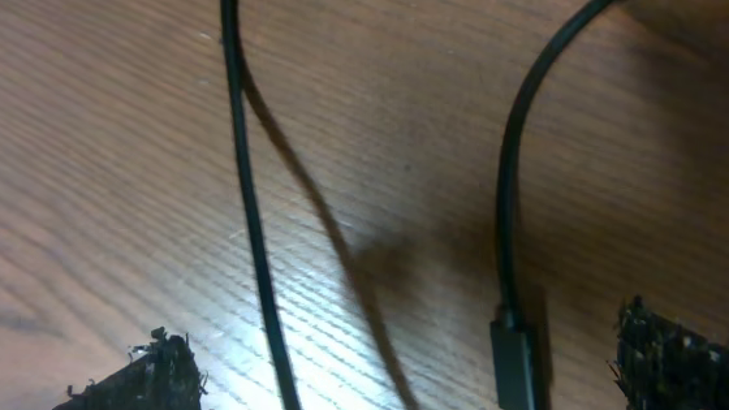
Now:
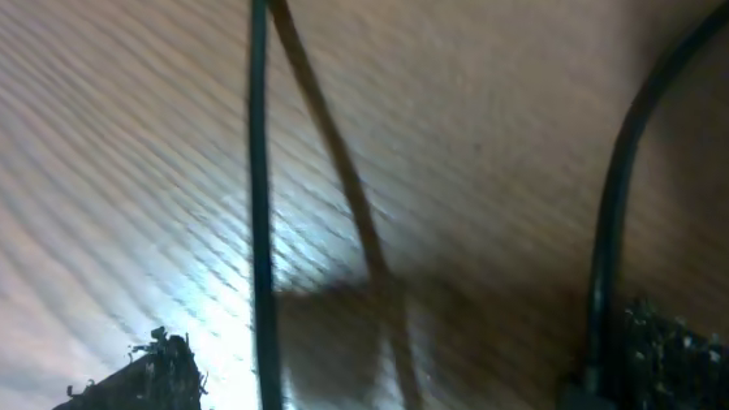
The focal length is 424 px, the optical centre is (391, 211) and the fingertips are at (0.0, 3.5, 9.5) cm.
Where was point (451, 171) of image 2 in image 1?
[390, 188]
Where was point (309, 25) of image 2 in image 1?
[273, 99]
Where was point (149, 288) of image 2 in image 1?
[181, 313]
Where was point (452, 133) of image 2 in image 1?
[387, 160]
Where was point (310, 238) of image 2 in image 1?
[297, 254]
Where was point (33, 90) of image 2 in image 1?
[77, 179]
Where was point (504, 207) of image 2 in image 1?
[433, 208]
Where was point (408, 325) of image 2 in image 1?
[378, 305]
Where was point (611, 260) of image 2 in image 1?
[506, 234]
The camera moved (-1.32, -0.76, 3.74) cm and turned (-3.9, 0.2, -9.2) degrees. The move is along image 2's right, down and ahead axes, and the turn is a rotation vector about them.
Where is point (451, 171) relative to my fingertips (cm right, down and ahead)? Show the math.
Same point in image 1: (390, 188)
Lens distortion: small
With the camera's turn undone = (390, 188) rotated by (3.9, -0.2, 9.2) degrees = (395, 159)
Disparity in x = 395 - 451 = -56 px
Pixels from centre = 395 - 391 = 4 px
Depth = (focal length * move right - pixels from centre * move ahead) / disparity = (424 * (-1.32) - 4 * 3.74) / (-56) = (-559.68 - 14.96) / (-56) = -574.64 / (-56) = 10.3 cm
Right of the camera = (x - centre x) * depth / focal length = (451 - 391) * 10.3 / 424 = 1.5 cm
Down from the camera = (y - centre y) * depth / focal length = (171 - 211) * 10.3 / 424 = -1.0 cm
From the fingertips = (right, down, depth) - fingertips = (1.5, -1.0, 10.3) - (0.0, 3.5, 9.5) = (1.5, -4.5, 0.8) cm
Between the fingers? no
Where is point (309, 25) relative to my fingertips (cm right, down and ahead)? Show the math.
Same point in image 1: (273, 99)
Lens distortion: small
With the camera's turn undone = (273, 99) rotated by (3.9, -0.2, 9.2) degrees = (291, 49)
Disparity in y = 49 - 25 = 24 px
Pixels from centre = 49 - 211 = -162 px
Depth = (focal length * move down - pixels from centre * move ahead) / disparity = (424 * (-0.76) - (-162) * 3.74) / 24 = (-322.24 - (-605.88)) / 24 = 283.64 / 24 = 11.8 cm
Right of the camera = (x - centre x) * depth / focal length = (309 - 391) * 11.8 / 424 = -2.3 cm
Down from the camera = (y - centre y) * depth / focal length = (25 - 211) * 11.8 / 424 = -5.2 cm
From the fingertips = (right, down, depth) - fingertips = (-2.3, -5.2, 11.8) - (0.0, 3.5, 9.5) = (-2.3, -8.7, 2.3) cm
Between the fingers? no
